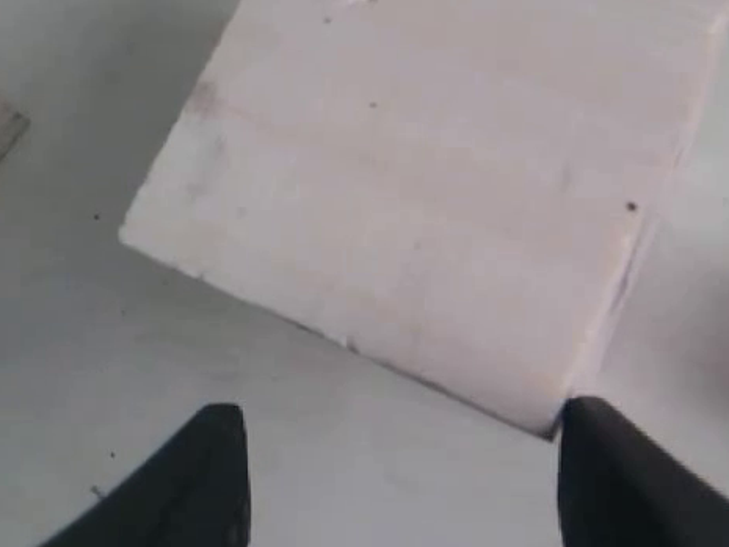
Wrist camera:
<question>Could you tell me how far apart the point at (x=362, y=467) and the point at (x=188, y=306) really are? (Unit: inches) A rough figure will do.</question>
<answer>approximately 3 in</answer>
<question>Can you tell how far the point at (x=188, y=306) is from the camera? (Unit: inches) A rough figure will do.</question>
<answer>approximately 9 in</answer>
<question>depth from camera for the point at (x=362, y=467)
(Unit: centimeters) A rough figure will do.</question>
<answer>approximately 19 cm</answer>
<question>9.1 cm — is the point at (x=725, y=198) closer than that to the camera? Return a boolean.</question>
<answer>false</answer>
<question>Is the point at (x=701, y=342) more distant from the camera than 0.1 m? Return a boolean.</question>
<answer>true</answer>
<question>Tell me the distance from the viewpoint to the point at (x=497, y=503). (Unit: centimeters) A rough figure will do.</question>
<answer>approximately 18 cm</answer>
